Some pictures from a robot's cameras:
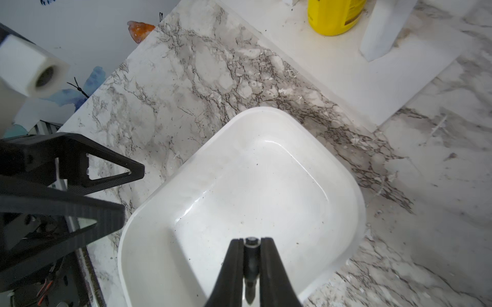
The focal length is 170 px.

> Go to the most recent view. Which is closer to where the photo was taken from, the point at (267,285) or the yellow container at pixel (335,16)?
point at (267,285)
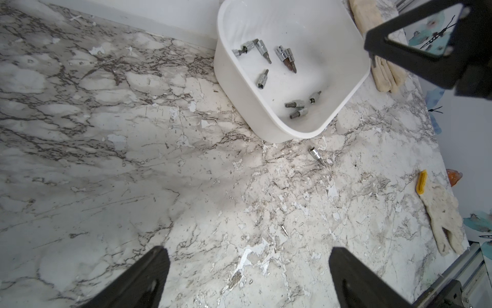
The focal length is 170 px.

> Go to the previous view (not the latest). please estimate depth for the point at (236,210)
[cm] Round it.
23
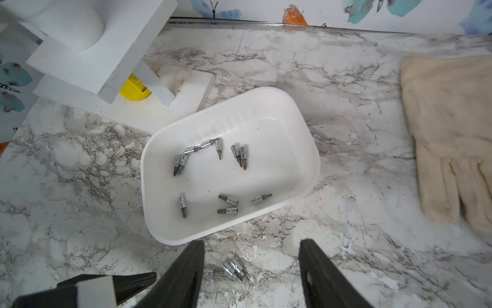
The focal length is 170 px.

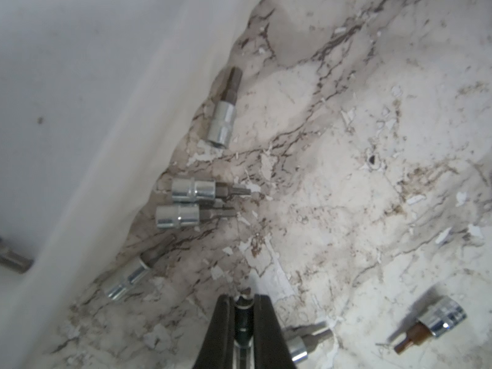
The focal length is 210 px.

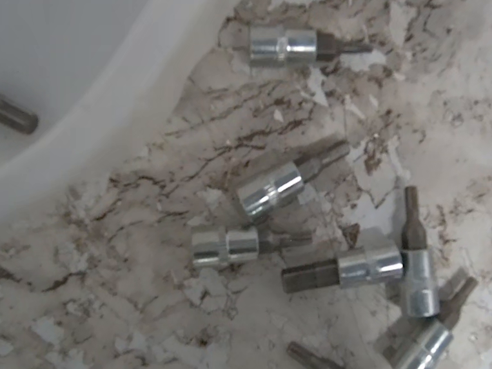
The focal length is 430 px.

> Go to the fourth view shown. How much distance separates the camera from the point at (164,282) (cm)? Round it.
9
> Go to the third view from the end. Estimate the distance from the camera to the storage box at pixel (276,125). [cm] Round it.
31
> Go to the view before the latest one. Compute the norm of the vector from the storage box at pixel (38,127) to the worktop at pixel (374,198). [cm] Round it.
16
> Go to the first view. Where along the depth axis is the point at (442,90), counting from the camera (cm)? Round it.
21
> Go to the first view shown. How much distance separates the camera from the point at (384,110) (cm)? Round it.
20
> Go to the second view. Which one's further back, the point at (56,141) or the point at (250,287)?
point at (250,287)
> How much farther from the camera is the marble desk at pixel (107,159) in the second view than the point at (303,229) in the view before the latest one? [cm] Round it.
6
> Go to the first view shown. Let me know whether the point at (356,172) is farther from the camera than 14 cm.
yes
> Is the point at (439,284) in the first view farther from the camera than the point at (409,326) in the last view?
yes
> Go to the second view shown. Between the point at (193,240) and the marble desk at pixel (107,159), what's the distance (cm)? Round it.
11
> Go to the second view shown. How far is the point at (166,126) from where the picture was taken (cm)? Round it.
19
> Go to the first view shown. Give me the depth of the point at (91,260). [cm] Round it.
27
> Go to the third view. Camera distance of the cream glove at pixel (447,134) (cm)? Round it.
25
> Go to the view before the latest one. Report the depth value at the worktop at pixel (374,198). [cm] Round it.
11
